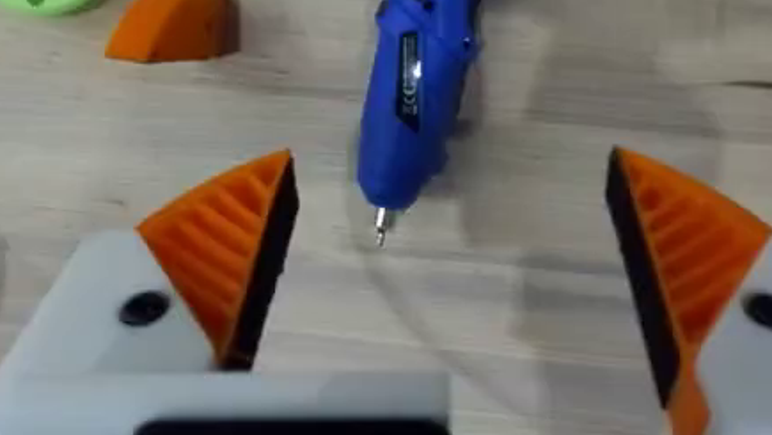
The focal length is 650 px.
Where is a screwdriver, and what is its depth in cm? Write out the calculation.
Position in the image: (421, 18)
Edges: (376, 28), (478, 44)
Size in the image = √((478 − 376)² + (44 − 28)²) = 103 px
Actual size ≈ 5.4 cm
Distance = focal length × actual size / size in the image = 650 × 5.4 / 103 = 34.1 cm
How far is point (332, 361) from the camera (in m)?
0.401
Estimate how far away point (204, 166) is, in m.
0.387
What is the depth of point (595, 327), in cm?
39.0
